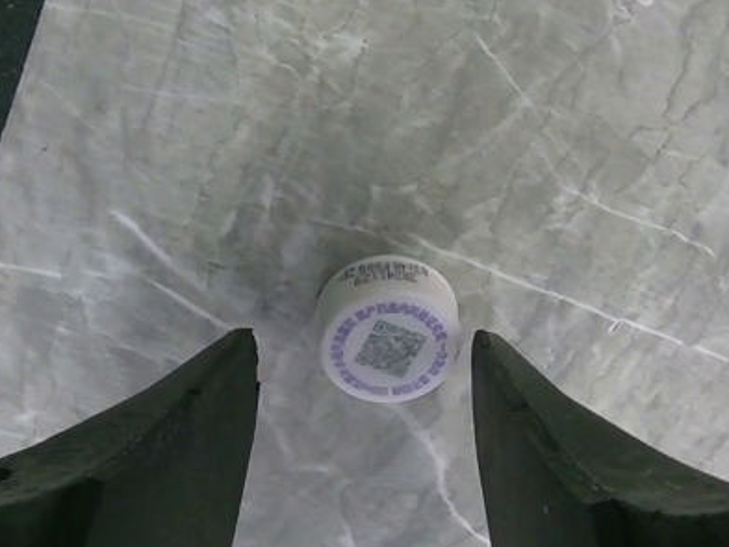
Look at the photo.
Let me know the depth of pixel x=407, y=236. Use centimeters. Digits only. 14.9
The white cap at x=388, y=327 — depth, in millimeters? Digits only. 145
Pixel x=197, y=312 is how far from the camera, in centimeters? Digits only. 15.7
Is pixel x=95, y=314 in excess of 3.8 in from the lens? yep
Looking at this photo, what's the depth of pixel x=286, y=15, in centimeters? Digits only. 12.5
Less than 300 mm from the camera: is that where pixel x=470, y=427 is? yep
